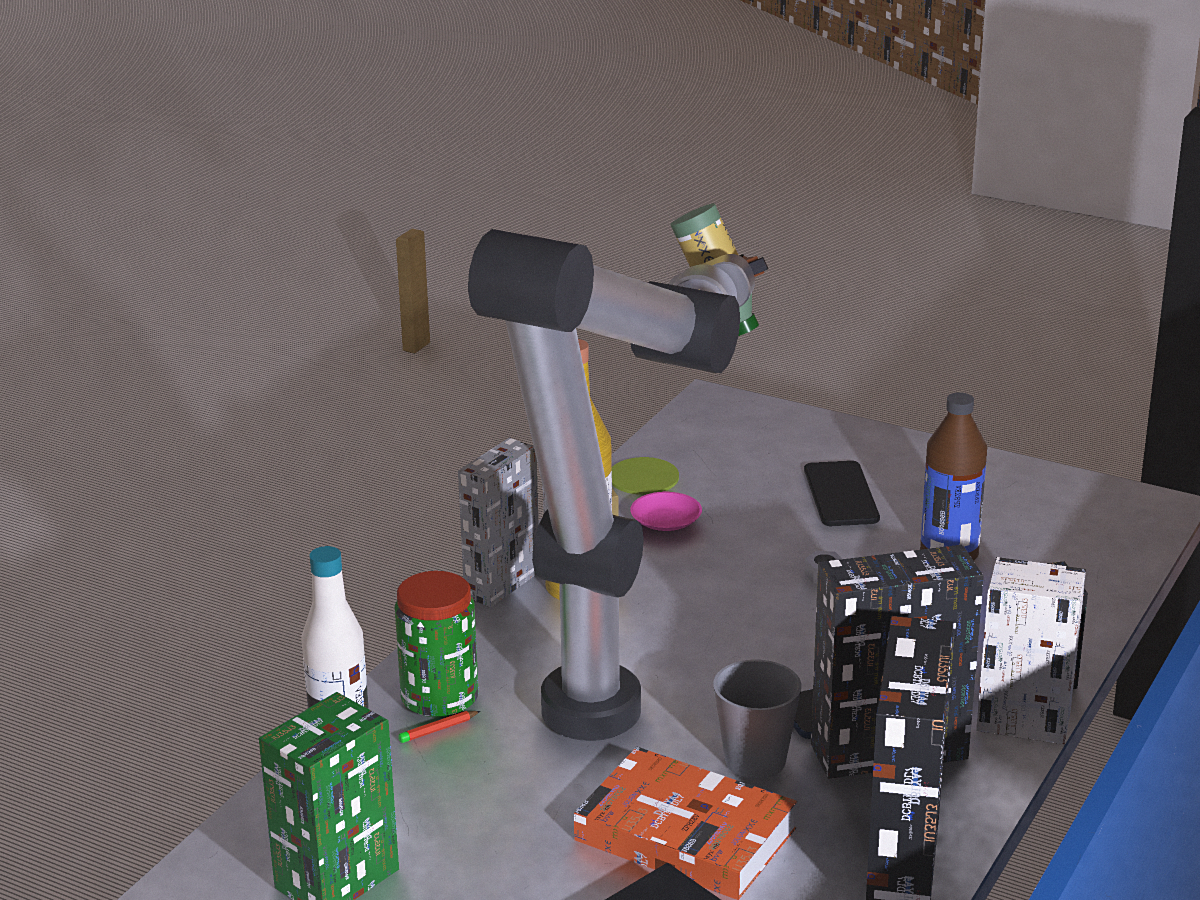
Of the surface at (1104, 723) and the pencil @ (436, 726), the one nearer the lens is the pencil @ (436, 726).
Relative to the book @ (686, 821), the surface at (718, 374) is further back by 267 centimeters.
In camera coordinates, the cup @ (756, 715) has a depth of 213 centimeters.
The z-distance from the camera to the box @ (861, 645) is 211 centimeters.
